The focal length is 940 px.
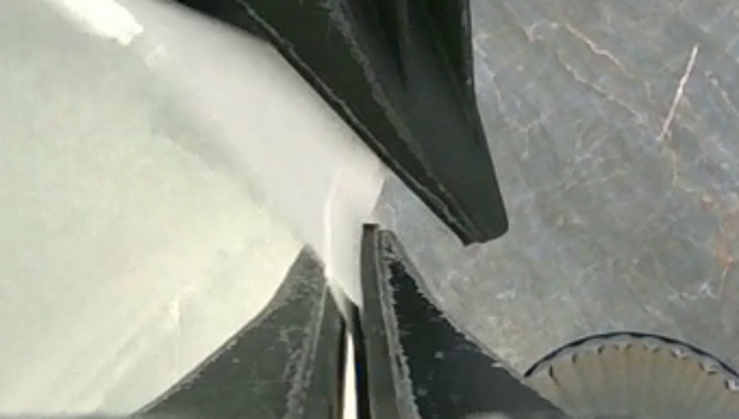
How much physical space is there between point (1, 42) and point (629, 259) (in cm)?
43.1

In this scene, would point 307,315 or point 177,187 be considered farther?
point 177,187

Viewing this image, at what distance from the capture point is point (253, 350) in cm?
9.6

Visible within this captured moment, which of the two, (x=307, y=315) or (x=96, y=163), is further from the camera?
(x=96, y=163)

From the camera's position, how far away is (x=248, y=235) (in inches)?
5.89

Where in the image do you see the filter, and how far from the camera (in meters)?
[79,179], 0.153 meters

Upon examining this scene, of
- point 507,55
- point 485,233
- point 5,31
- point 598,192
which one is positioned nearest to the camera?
point 5,31

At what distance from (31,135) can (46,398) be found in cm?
4.9

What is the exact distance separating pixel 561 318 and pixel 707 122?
14.5cm

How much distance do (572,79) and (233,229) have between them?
45.6cm

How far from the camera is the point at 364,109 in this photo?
6.47 inches

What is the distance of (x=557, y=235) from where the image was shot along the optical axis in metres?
0.537

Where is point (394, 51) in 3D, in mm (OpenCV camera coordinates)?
(5, -30, 174)

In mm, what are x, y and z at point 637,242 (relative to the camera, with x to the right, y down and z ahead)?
(150, 17, 526)

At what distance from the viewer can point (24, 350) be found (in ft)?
0.547

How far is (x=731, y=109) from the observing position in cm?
54.3

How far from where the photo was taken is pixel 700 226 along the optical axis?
1.710 feet

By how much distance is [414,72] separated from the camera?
0.179 metres
